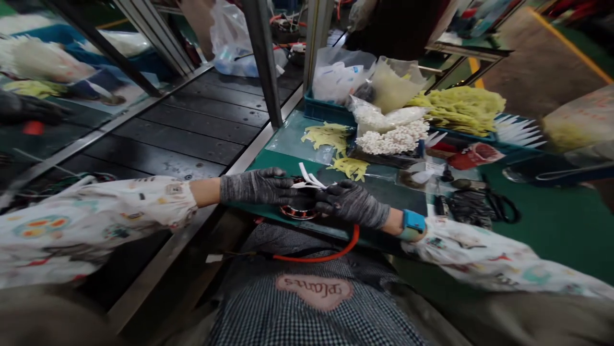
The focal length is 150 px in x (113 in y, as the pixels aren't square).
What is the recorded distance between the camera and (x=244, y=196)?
25.3 centimetres

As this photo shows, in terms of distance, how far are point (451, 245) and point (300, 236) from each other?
0.333 meters

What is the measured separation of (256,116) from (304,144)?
221 mm

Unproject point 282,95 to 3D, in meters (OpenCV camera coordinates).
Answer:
(-0.086, -0.405, 0.588)

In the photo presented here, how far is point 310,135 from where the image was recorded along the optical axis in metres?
0.488

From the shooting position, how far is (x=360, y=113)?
1.124 feet

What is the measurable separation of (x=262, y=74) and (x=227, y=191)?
33.1 centimetres

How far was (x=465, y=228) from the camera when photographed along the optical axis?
223mm

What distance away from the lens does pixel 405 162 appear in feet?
1.435

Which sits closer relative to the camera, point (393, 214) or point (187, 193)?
point (187, 193)

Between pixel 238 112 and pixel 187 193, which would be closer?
pixel 187 193

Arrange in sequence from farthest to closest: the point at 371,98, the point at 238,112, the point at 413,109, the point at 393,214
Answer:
the point at 238,112 → the point at 371,98 → the point at 413,109 → the point at 393,214

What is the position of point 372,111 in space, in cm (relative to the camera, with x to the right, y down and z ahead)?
(15.1, -18.5, 33.5)

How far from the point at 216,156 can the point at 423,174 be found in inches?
22.96

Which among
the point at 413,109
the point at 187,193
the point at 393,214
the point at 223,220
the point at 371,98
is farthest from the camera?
the point at 223,220

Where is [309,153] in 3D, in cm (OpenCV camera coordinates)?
(1.6, -8.1, 45.3)

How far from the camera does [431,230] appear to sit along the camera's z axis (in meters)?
0.235

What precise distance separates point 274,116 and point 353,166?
0.303 meters

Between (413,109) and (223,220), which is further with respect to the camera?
(223,220)

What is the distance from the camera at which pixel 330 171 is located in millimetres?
431

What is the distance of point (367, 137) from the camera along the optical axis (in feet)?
1.126

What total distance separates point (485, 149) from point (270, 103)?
0.640 meters

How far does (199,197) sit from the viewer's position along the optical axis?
0.228 meters
